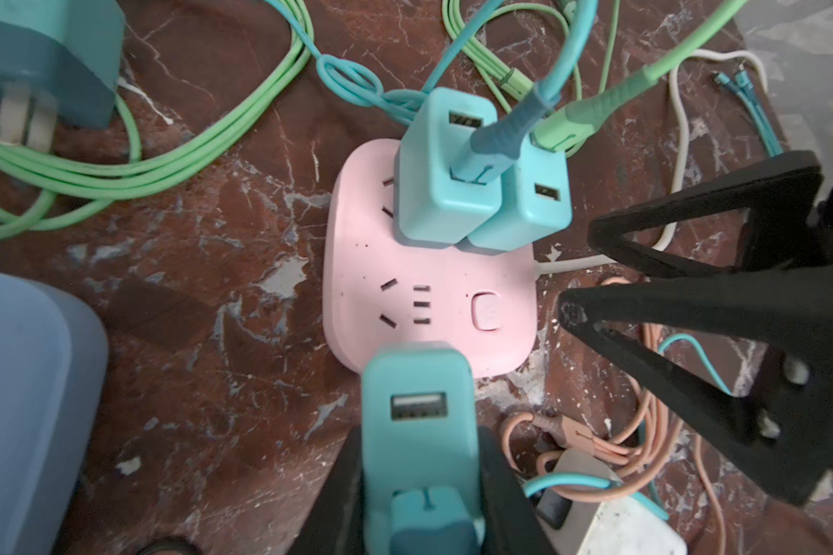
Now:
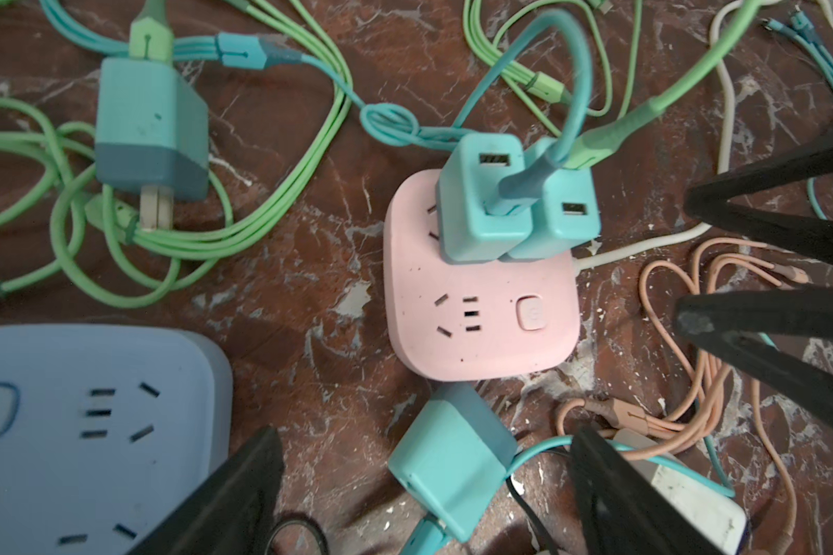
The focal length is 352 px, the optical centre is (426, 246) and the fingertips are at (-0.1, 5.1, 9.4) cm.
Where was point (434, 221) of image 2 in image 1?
[390, 195]
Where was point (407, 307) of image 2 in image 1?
[347, 288]
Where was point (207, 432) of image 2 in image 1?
[47, 421]
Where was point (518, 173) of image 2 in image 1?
[495, 124]
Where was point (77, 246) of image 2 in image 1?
out of view
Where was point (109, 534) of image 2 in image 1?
out of view
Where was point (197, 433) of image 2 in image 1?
[31, 421]
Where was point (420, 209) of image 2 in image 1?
[376, 178]
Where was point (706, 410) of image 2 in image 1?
[651, 436]
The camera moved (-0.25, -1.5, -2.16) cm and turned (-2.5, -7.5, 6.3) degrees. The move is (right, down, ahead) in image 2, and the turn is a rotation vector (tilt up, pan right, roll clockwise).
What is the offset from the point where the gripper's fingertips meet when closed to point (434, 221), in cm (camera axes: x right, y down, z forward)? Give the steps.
In image 1: (390, 195)
Lens distortion: small
Without the rotation = (390, 195) rotated by (2.5, 7.5, -6.3) degrees = (430, 181)
Disparity in y = 181 − 221 = -40 px
Pixels from centre = 181 − 246 = -65 px
Depth = (focal length × move down − pixels from centre × move ahead) / disparity = (352 × (-1.5) − (-65) × (-2.16)) / (-40) = (-528 − 140.4) / (-40) = -668.4 / (-40) = 16.7 cm
Right of the camera = (x − centre x) × depth / focal length = (434 − 426) × 16.7 / 352 = 0.4 cm
Down from the camera = (y − centre y) × depth / focal length = (221 − 246) × 16.7 / 352 = -1.2 cm
From the fingertips = (right, down, depth) − fingertips = (0.4, -1.2, 16.7) − (-0.1, 5.1, 9.4) = (0.5, -6.3, 7.3) cm
Is that point where the fingertips would close? no
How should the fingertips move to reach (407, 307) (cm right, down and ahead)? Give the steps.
In image 1: (347, 288)
Lens distortion: small
Without the rotation = (347, 288) rotated by (2.5, 7.5, -6.3) degrees = (399, 278)
Disparity in y = 278 − 307 = -29 px
Pixels from centre = 278 − 246 = 32 px
Depth = (focal length × move down − pixels from centre × move ahead) / disparity = (352 × (-1.5) − 32 × (-2.16)) / (-29) = (-528 − (-69.12)) / (-29) = -458.88 / (-29) = 15.8 cm
Right of the camera = (x − centre x) × depth / focal length = (407 − 426) × 15.8 / 352 = -0.9 cm
Down from the camera = (y − centre y) × depth / focal length = (307 − 246) × 15.8 / 352 = 2.7 cm
From the fingertips = (right, down, depth) − fingertips = (-0.9, 2.7, 15.8) − (-0.1, 5.1, 9.4) = (-0.8, -2.4, 6.4) cm
Is that point where the fingertips would close? no
